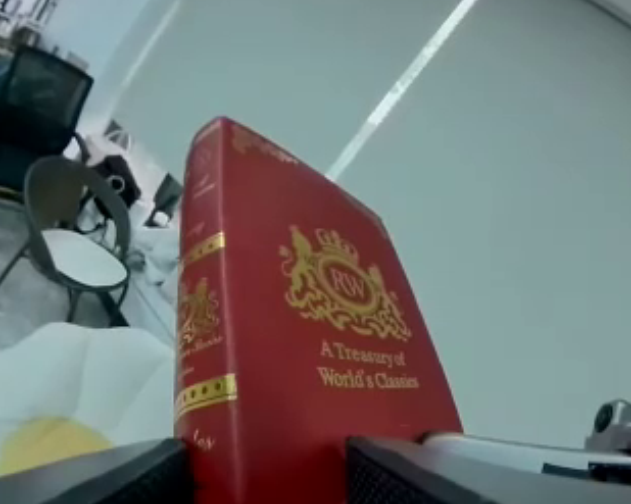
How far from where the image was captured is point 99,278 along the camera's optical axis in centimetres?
94.4

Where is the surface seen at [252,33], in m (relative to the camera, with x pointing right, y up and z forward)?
(-0.289, 1.143, 1.429)

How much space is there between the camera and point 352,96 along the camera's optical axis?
121.5 centimetres

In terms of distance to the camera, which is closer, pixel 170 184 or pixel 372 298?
pixel 372 298

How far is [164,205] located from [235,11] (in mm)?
1178

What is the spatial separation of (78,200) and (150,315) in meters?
0.59

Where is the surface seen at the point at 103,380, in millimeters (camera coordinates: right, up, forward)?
(-615, -370, 717)

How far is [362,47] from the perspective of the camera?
1220 millimetres

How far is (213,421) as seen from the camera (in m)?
0.08

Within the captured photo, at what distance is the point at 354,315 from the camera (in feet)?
0.41

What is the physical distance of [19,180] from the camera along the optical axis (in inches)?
39.25

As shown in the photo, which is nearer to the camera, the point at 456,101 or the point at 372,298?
the point at 372,298

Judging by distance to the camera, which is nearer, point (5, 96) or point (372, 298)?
point (372, 298)

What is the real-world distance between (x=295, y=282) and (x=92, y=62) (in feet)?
8.40

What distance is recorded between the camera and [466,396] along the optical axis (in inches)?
37.36

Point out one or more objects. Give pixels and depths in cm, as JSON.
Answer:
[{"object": "book", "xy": [288, 466], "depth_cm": 7.8}]

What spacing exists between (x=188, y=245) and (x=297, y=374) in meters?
0.06

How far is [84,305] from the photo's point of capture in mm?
1251
